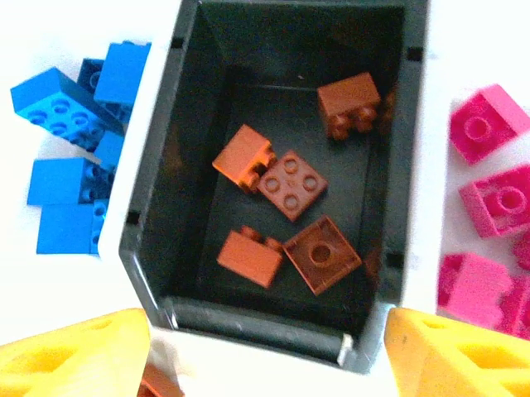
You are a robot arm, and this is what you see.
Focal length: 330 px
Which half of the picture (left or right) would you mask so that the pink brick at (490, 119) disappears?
Right

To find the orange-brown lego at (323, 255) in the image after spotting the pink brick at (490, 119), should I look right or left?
Left

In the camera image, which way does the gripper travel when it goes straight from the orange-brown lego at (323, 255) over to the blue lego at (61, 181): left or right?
Left

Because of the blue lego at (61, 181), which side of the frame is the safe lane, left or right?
Right

